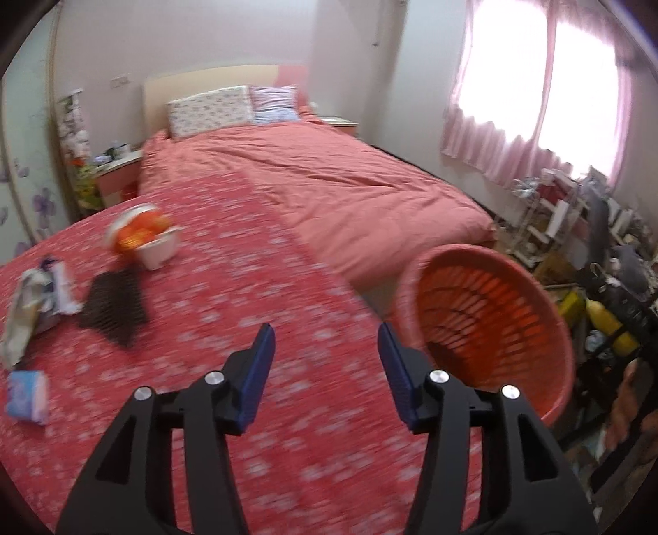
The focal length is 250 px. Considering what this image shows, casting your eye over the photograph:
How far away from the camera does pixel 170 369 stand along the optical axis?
0.157 meters

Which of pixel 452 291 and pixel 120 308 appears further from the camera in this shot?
pixel 452 291

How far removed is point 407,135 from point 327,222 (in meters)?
2.413

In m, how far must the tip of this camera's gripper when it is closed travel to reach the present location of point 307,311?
0.088

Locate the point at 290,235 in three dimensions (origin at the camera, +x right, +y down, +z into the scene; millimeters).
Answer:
(-43, -40, 293)

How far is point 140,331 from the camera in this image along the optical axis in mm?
174

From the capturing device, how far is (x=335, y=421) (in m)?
0.148

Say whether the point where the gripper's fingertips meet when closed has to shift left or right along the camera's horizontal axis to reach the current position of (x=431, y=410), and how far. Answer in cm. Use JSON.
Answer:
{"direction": "right", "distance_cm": 3.2}

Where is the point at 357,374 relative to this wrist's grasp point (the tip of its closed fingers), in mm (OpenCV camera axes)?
(22, 43, 46)

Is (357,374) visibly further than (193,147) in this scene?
No

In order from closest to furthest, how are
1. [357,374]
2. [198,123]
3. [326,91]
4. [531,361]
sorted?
[357,374] < [531,361] < [198,123] < [326,91]

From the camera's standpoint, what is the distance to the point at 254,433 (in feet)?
0.445

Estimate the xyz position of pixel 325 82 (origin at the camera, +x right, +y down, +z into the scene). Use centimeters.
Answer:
(-3.1, -191.0, 208.0)

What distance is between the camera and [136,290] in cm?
19.2

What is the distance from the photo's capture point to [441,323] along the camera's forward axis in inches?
16.47

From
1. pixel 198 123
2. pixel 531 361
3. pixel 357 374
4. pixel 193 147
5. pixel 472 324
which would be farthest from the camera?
pixel 198 123

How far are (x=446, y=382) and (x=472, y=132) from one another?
8.418 ft

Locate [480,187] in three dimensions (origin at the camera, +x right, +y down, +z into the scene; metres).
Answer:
(1.478, -0.795, 2.046)

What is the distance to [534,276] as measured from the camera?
4.555ft

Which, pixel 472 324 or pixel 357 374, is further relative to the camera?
pixel 472 324

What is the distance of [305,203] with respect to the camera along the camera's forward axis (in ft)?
2.806

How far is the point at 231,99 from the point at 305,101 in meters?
0.751

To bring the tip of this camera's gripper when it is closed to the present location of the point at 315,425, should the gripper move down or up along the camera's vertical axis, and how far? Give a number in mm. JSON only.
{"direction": "down", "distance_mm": 69}

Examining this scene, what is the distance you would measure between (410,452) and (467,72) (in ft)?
9.018

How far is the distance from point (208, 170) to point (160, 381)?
1140 millimetres

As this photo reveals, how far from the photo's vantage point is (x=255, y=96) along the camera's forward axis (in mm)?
1678

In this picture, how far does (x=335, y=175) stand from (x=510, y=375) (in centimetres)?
100.4
